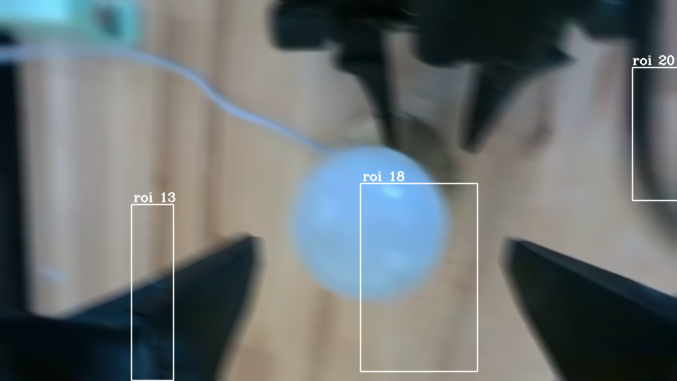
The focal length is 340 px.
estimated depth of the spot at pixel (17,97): 307 mm
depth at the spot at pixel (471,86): 243 mm
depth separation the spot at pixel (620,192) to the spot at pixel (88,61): 53 mm
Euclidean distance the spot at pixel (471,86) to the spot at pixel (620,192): 127 mm
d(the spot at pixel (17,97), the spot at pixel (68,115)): 53 mm
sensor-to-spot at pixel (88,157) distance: 307 mm
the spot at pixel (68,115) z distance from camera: 302 mm
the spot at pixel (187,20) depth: 268 mm
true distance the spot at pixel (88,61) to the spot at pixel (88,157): 82 mm
